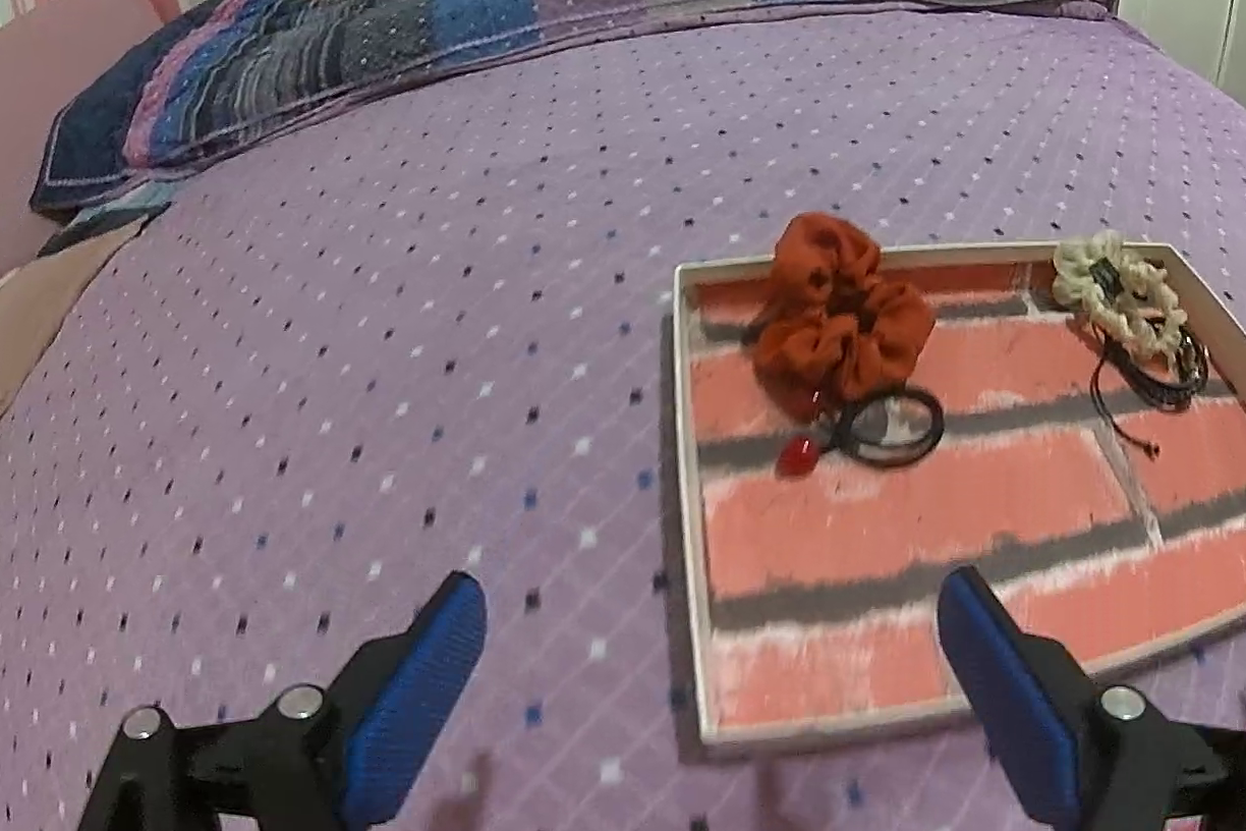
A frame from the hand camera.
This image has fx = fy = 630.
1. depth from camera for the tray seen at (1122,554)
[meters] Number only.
0.225
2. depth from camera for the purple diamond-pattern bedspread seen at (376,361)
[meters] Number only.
0.353
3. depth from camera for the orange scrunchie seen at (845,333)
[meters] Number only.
0.274
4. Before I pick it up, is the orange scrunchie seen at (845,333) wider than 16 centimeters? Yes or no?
No.
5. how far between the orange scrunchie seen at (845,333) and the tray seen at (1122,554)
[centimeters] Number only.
16.2
